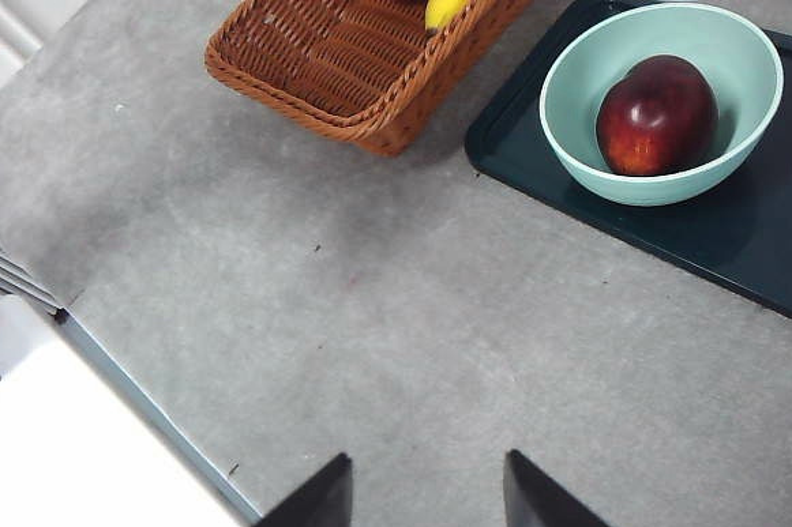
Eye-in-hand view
Tell me whether the jaws would still fall short of the plum at pixel (657, 115) once pushed 40 centimetres along their axis.
=> No
Operator question: is the teal bowl at pixel (577, 138) to the gripper's left in this view?
=> No
Need the left-right offset of the plum at pixel (657, 115) wrt the fingertips.
=> 12.0 centimetres to the right
From the camera's perspective on the wrist, up or down to point at the plum at pixel (657, 115)?
=> Up
